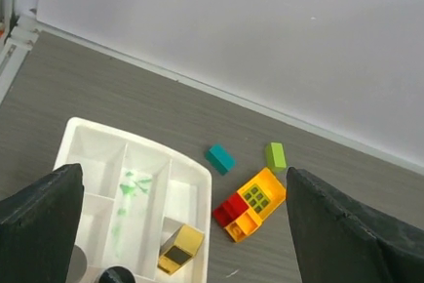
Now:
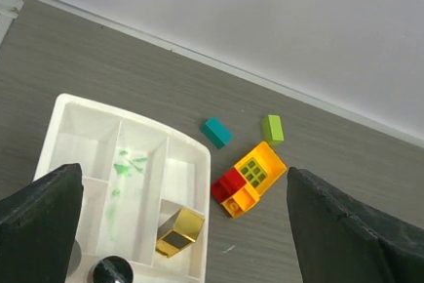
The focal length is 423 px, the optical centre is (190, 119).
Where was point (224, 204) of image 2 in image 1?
[227, 228]
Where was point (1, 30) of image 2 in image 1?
[17, 61]
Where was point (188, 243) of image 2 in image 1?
[188, 258]
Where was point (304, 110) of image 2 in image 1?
[306, 138]
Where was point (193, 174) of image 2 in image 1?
[195, 195]
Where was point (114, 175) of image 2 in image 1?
[120, 194]
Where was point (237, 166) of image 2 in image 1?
[240, 191]
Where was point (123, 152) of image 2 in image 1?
[128, 174]
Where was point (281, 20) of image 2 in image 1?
[281, 51]
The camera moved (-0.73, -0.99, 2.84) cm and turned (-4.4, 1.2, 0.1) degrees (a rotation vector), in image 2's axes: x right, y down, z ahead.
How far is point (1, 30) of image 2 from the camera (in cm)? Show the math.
In image 1: (17, 61)
Lens distortion: small
With the camera's turn undone = (17, 61) rotated by (4.4, -1.2, -0.1) degrees = (4, 27)
Shift in x = 4 - 1 = 3 px, too small to triangulate
Depth ≈ 68.5 cm
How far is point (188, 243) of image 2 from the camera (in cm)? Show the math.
In image 1: (188, 258)
Lens distortion: small
With the camera's turn undone = (188, 258) rotated by (4.4, -1.2, -0.1) degrees = (179, 223)
Shift in y = 223 - 243 = -20 px
Pixels from centre = 223 - 119 = 104 px
Depth = (focal length * move down - pixels from centre * move ahead) / shift = (423 * (-0.99) - 104 * 2.84) / (-20) = (-418.77 - 295.36) / (-20) = -714.13 / (-20) = 35.7 cm
